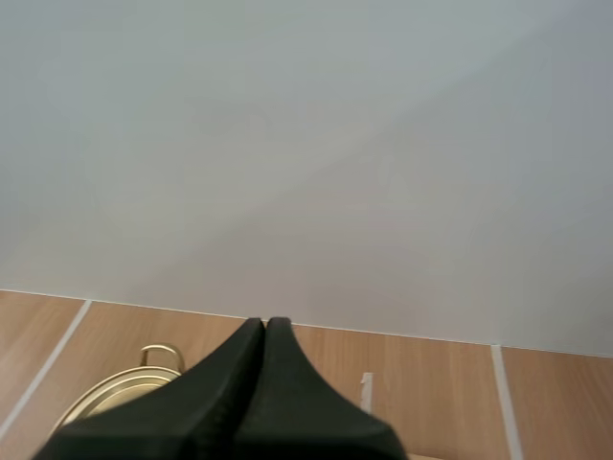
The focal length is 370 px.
Question: how far away is pixel [339, 179] from the camera in this shot
Use mm. Number only.
Answer: 341

Question: How far does the camera sit from pixel [288, 171]? Use mm. Number only.
Answer: 344

Question: Is pixel [182, 189] more than 200 mm from where the picture was taken?
Answer: Yes.

Question: Which one's further back, pixel [197, 232] or pixel [154, 288]?
Answer: pixel [154, 288]

Question: Quick check: how far is pixel [443, 296] from pixel [182, 189]? Use mm. Number only.
Answer: 318

